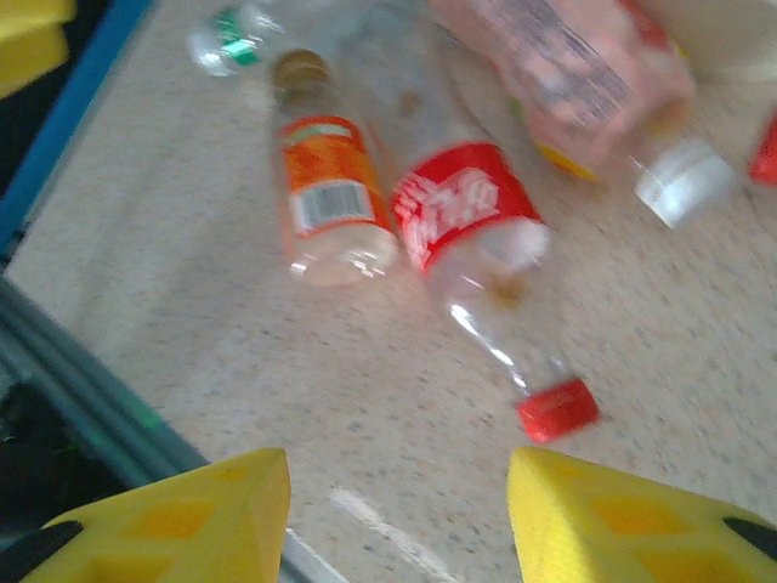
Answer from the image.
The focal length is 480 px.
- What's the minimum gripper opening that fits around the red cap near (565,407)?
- 18 mm
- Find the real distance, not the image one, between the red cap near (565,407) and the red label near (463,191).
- 97 mm
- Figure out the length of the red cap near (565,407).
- 29 mm
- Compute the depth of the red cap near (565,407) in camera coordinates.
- 184 mm
